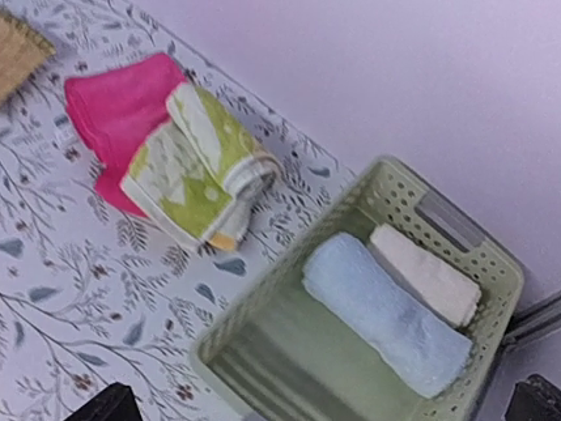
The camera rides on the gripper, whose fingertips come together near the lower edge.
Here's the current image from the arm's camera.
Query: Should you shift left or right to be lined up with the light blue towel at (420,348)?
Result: right
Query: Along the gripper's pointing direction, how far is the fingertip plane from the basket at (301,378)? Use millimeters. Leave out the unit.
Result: 209
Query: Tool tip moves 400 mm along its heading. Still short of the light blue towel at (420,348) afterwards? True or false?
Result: false
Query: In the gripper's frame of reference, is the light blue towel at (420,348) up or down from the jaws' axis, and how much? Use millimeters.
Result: down: 207
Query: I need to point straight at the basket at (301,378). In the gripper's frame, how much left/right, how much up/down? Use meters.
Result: left: 0.017 and down: 0.239
